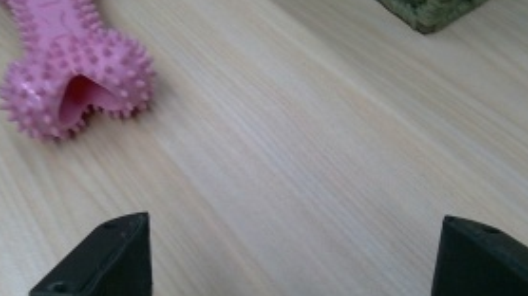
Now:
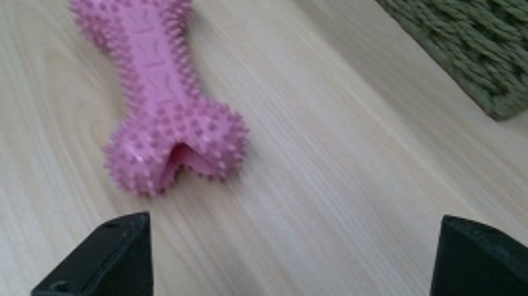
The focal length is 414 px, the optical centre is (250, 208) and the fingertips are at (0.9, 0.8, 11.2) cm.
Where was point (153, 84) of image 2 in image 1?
[47, 22]
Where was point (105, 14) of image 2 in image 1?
out of view
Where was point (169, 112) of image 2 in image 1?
[64, 45]
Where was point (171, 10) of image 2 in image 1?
out of view
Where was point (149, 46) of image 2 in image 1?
out of view
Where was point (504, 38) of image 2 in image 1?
out of view
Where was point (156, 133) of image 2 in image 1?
[49, 66]
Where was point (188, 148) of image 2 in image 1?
[88, 81]
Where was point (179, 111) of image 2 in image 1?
[74, 43]
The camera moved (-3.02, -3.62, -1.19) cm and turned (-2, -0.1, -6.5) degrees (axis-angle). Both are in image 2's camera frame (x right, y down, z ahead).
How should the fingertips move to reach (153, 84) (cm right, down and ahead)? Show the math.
Same point in image 1: (47, 22)
Lens distortion: small
With the camera's turn undone = (47, 22) rotated by (2, 0.1, 6.5) degrees = (68, -18)
Shift in y = -18 - 84 = -102 px
Pixels from centre = -18 - 208 = -226 px
Depth = (focal length × move down - pixels from centre × move ahead) / shift = (414 × (-3.62) - (-226) × (-1.19)) / (-102) = (-1498.68 - 268.94) / (-102) = -1767.62 / (-102) = 17.3 cm
Right of the camera = (x - centre x) × depth / focal length = (153 - 250) × 17.3 / 414 = -4.1 cm
Down from the camera = (y - centre y) × depth / focal length = (84 - 208) × 17.3 / 414 = -5.2 cm
Offset = (right, down, depth) - fingertips = (-4.1, -5.2, 17.3) - (0.9, 0.8, 11.2) = (-5.0, -6.0, 6.1) cm
Would closing now pinch that exact spot? no
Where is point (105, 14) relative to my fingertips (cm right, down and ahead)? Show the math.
Same point in image 1: out of view, so can't triangulate
Estimated depth ≈ 18.7 cm
Right of the camera = (x - centre x) × depth / focal length = (105 - 250) × 18.7 / 414 = -6.5 cm
Down from the camera = (y - centre y) × depth / focal length = (14 - 208) × 18.7 / 414 = -8.8 cm
Offset = (right, down, depth) - fingertips = (-6.5, -8.8, 18.7) - (0.9, 0.8, 11.2) = (-7.4, -9.6, 7.5) cm
Would closing now pinch that exact spot? no
